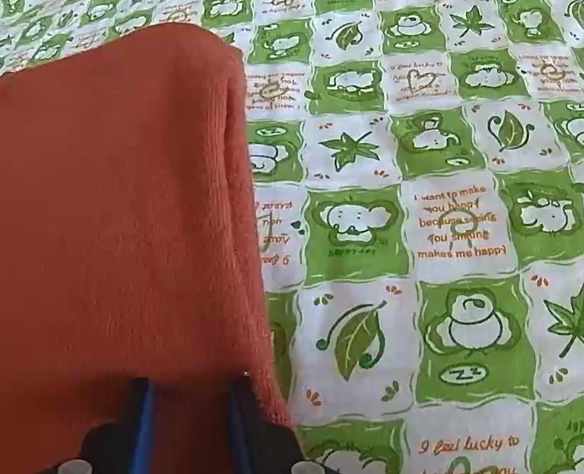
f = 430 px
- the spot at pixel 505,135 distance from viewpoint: 18 centimetres
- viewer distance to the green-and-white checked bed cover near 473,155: 18 centimetres
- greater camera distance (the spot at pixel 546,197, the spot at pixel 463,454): the spot at pixel 546,197
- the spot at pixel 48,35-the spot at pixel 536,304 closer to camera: the spot at pixel 536,304
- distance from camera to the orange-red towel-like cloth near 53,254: 14 centimetres
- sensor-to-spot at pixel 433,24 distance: 24 centimetres
